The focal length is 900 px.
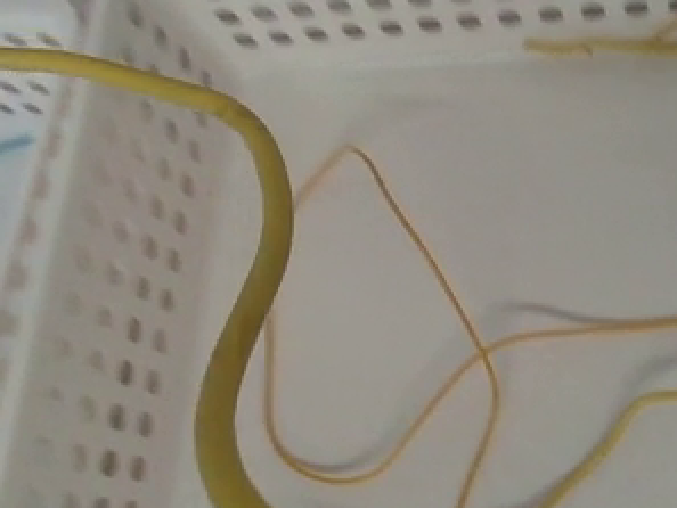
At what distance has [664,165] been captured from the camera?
0.296 meters

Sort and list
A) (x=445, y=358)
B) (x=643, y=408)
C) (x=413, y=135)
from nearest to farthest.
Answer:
(x=643, y=408)
(x=445, y=358)
(x=413, y=135)

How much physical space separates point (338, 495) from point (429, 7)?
17.2cm

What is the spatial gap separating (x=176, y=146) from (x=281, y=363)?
89mm

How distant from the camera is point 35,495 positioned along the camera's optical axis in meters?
0.269

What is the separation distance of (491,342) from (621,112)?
9.4 cm

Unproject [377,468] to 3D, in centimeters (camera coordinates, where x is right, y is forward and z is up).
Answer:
(1.3, 30.0, -7.1)

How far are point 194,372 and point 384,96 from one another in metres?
0.126

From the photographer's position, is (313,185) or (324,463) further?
(313,185)

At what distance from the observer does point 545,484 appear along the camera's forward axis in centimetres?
27.8

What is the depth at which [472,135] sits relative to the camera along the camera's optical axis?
1.071 ft

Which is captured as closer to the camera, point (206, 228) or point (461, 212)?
point (461, 212)

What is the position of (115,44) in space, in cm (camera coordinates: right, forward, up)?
(-7.3, 30.7, 7.0)

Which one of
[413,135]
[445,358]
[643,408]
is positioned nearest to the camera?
[643,408]

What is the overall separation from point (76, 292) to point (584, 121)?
7.07 inches

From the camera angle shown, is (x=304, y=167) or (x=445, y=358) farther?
(x=304, y=167)

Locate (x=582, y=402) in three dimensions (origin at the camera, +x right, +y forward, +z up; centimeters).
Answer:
(7.9, 28.2, -4.8)

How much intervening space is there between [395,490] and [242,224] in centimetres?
11.9

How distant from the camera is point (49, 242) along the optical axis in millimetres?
278

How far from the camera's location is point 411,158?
1.092ft

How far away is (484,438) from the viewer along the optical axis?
0.946 ft

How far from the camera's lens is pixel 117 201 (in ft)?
1.015

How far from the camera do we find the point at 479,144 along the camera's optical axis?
0.324 metres
